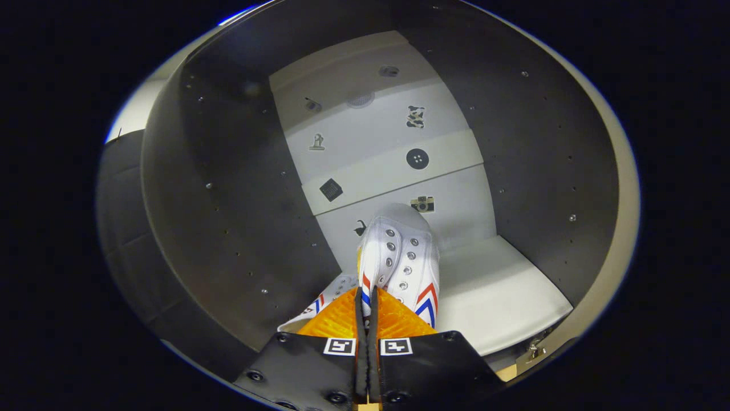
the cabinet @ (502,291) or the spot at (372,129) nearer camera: The cabinet @ (502,291)
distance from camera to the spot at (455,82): 21.0cm
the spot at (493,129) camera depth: 19.3cm
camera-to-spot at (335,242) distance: 35.6cm
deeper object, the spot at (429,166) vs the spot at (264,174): The spot at (429,166)
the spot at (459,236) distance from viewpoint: 31.7cm
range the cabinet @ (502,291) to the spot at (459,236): 15.8cm
